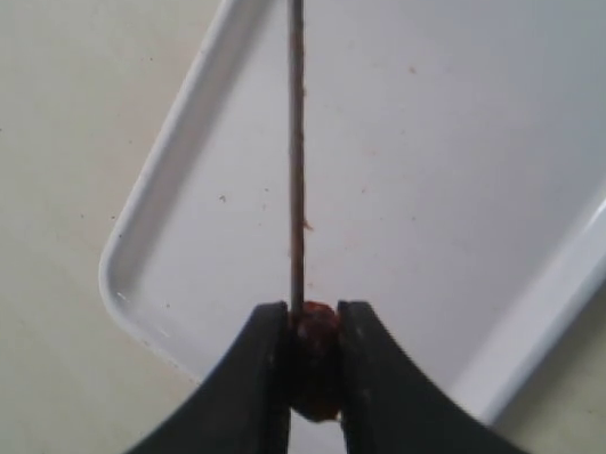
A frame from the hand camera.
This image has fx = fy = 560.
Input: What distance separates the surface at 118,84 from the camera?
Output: 11.2 in
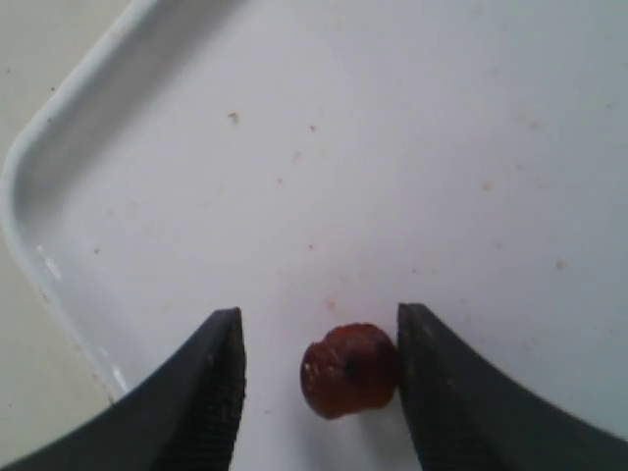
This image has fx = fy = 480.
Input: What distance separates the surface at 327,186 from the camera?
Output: 5.1 in
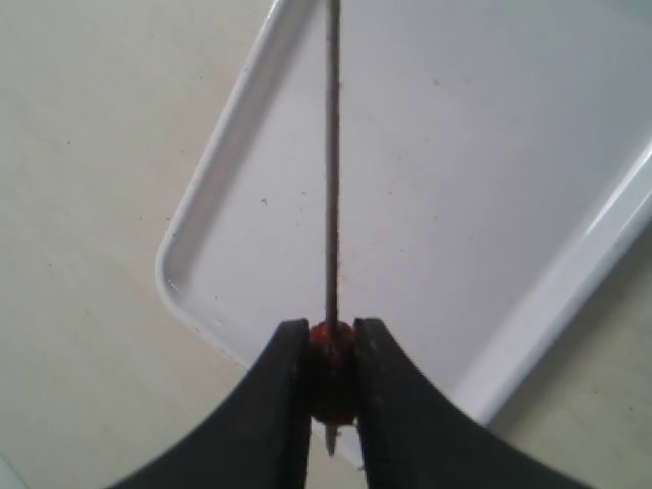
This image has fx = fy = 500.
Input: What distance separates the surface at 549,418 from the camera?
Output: 9.0 in
